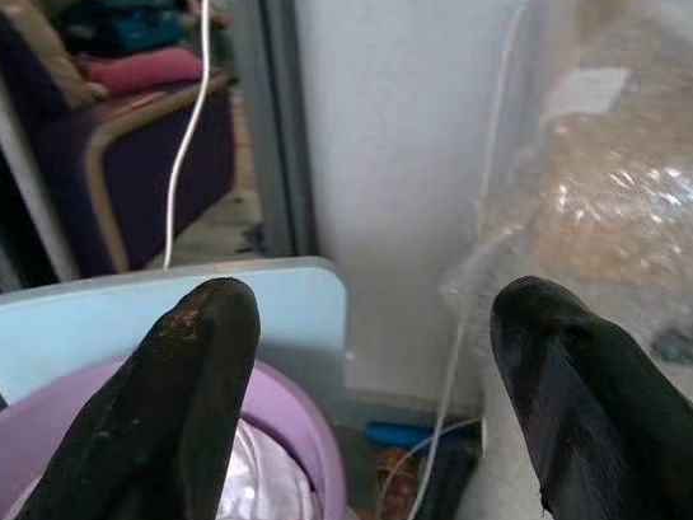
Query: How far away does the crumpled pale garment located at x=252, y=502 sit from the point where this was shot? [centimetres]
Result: around 36.8 centimetres
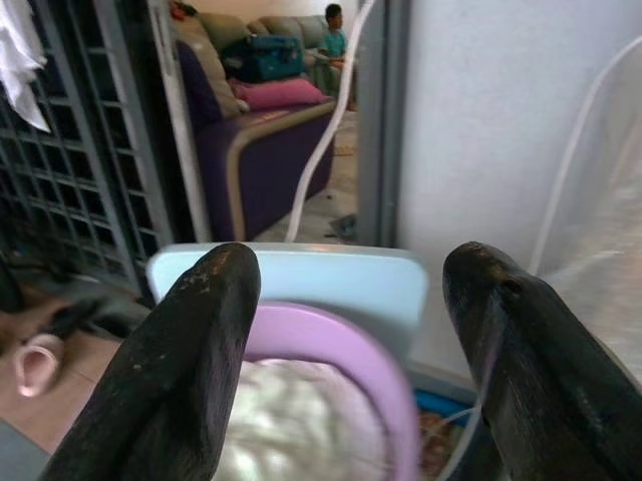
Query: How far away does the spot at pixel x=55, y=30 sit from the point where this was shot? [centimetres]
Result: around 98.6 centimetres
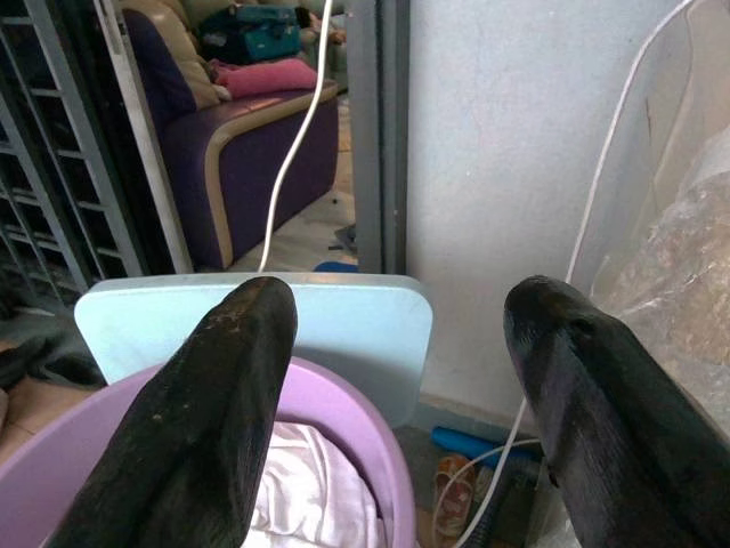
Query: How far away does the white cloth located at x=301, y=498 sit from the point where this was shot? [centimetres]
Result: around 34.8 centimetres
